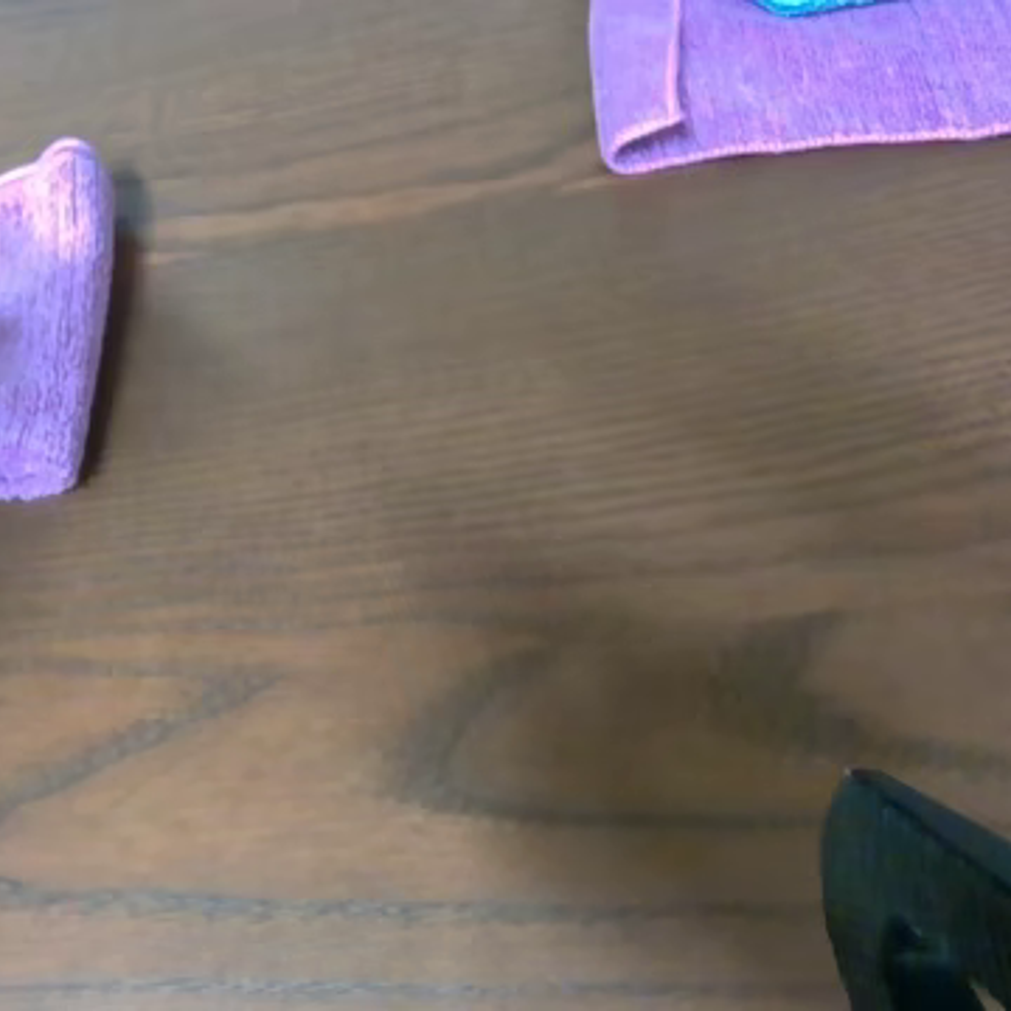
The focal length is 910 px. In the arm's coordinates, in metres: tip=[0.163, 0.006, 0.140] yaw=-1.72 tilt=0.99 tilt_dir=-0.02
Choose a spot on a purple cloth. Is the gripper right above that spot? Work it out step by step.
Purple cloth: pixel (728, 80)
Where the gripper would land: (501, 961)
Offset right in the image ≈ 0.109 m
Offset up in the image ≈ 0.302 m
Image right, in the arm's axes = (cos(yaw), sin(yaw)) = (cos(-1.72), sin(-1.72)) = (-0.149, -0.989)
Image up, in the arm's axes = (-sin(yaw), cos(yaw)) = (0.989, -0.149)
Move = offset right × image right + offset up × image up = 0.109 × (-0.149, -0.989) + 0.302 × (0.989, -0.149) = (0.282, -0.153) m
New position = tip + move = (0.163, 0.006) + (0.282, -0.153) = (0.445, -0.147) m
Distance to move = √(0.282² + (-0.153)²) = 0.321 m
Lined up (within 0.02 m)? 0.321 ≥ 0.02, so no
